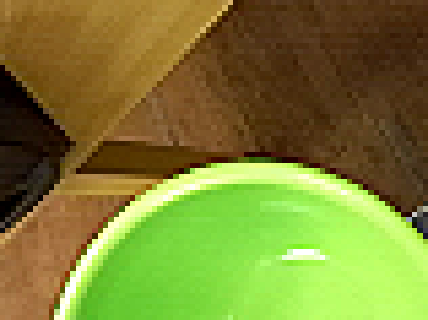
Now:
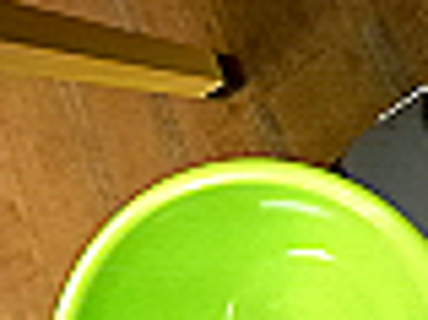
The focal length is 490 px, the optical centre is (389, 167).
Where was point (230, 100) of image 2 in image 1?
hidden
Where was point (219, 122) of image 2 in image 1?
hidden
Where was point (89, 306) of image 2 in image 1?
moved
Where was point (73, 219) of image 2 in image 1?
hidden
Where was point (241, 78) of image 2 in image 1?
hidden
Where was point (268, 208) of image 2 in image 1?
moved
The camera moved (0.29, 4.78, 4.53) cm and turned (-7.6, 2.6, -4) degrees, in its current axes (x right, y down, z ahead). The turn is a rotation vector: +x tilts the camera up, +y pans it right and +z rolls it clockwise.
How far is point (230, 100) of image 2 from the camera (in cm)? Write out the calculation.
Match in image 1: hidden, so can't triangulate
Estimated depth: about 112.5 cm
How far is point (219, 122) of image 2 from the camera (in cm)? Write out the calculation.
Match in image 1: hidden, so can't triangulate
Estimated depth: about 114.6 cm
